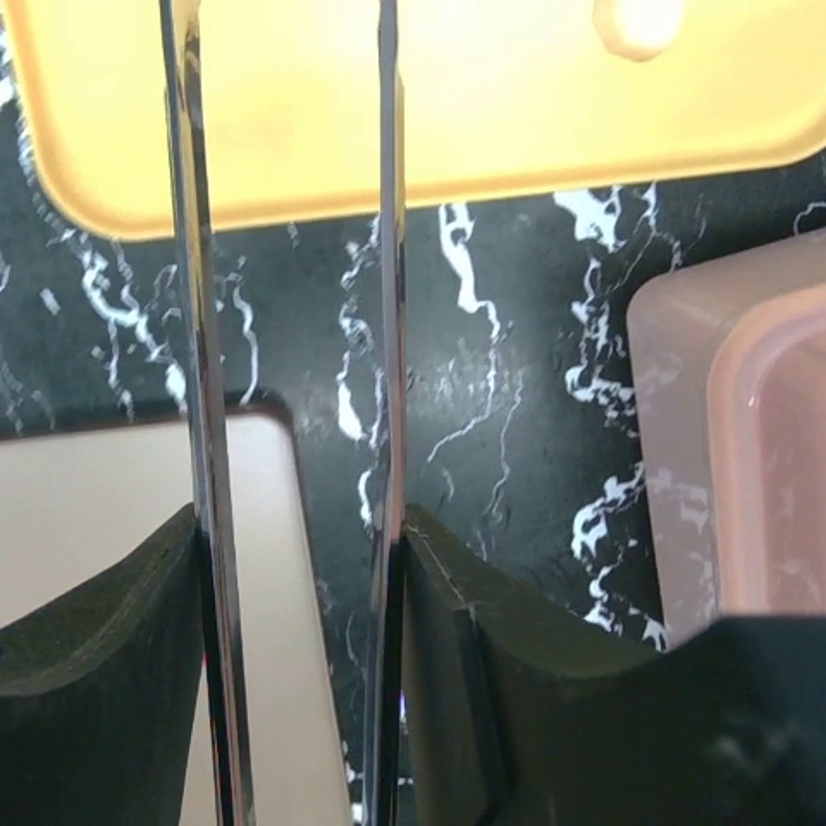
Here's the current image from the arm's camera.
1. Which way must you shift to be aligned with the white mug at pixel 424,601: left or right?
No white mug visible
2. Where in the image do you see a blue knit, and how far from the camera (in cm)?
Not found
3. Sideways distance, fingertips to the yellow tray at pixel 441,104 in cm?
right by 5.3
